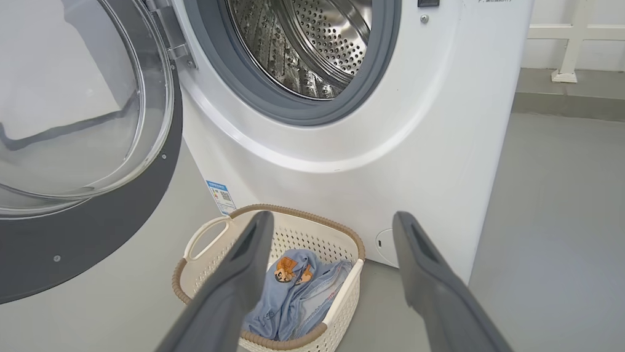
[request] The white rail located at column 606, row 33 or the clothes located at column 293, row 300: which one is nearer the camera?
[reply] the clothes
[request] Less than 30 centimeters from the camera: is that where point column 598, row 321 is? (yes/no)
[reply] no
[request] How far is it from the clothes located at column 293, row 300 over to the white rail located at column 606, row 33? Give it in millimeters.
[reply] 1082 millimeters
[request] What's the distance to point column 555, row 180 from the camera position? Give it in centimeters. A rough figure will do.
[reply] 67 centimeters
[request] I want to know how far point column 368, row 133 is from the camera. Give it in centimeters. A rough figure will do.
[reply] 41 centimeters
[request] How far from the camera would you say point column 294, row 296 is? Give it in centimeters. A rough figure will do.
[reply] 44 centimeters
